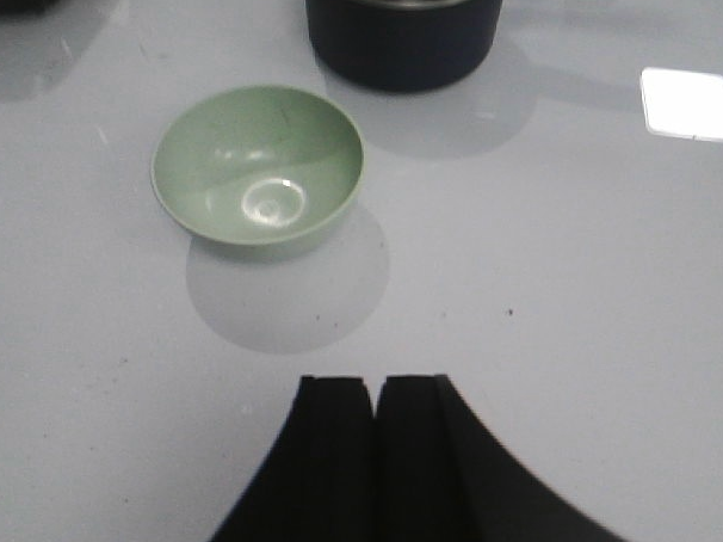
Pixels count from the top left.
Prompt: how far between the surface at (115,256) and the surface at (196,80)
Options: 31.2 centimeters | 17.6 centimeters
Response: 17.6 centimeters

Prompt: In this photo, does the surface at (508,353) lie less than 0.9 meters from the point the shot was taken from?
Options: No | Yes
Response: Yes

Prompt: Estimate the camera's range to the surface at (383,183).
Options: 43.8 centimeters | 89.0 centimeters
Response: 43.8 centimeters

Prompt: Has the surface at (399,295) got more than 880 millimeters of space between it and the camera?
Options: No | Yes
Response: No

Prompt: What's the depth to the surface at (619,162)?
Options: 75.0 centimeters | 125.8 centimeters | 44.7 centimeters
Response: 44.7 centimeters

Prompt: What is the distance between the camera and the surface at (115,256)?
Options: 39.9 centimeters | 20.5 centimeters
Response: 39.9 centimeters

